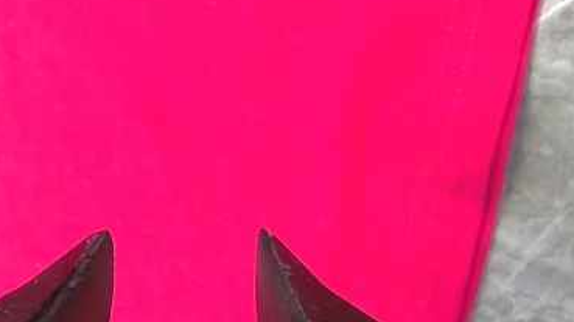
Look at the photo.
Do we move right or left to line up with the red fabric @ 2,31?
The answer is left.

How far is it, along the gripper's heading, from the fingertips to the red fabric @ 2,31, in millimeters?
That'd be 135 millimeters.

